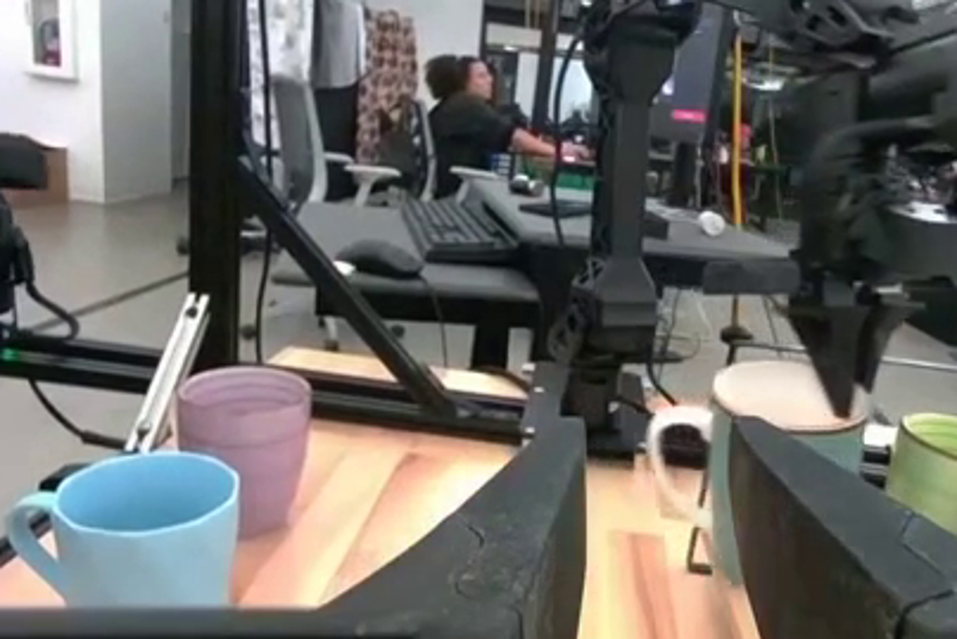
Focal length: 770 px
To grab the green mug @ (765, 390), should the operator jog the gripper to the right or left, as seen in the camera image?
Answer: right
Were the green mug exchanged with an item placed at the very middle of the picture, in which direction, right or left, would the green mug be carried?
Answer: left
